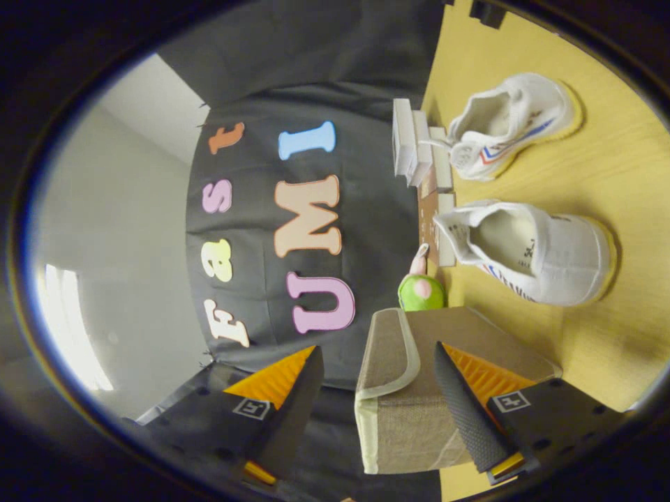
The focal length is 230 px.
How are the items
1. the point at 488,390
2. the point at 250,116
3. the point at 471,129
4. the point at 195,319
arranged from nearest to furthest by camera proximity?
the point at 488,390 → the point at 471,129 → the point at 250,116 → the point at 195,319

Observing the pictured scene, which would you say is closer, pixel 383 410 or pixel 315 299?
pixel 383 410

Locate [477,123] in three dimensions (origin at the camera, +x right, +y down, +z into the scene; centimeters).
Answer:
(14.3, -16.5, 17.5)

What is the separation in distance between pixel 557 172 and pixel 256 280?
3.999ft

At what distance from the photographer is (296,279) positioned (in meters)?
1.08

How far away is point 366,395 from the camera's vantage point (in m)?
0.12

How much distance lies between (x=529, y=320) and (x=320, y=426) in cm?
104.3

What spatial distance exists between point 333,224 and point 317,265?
22.6 centimetres

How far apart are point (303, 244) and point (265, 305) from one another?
430 mm

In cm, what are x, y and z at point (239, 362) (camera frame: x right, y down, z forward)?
(-66.9, 81.6, 124.6)

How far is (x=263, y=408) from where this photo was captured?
6.5 centimetres

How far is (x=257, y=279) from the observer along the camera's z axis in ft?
3.74

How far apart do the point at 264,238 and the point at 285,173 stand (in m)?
0.37

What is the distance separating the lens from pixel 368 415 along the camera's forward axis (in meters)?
0.12

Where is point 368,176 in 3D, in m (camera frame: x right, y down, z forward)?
(0.133, -0.376, 0.943)

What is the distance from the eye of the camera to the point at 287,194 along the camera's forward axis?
105.0 cm

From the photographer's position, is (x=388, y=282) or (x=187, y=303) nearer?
(x=388, y=282)

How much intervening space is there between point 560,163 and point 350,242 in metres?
0.90

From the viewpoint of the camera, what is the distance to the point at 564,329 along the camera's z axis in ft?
0.37

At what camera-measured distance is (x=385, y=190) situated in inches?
36.81

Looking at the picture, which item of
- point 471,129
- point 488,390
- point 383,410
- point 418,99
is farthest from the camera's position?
point 418,99

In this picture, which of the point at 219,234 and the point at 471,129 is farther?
the point at 219,234

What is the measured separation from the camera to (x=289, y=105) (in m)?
0.98
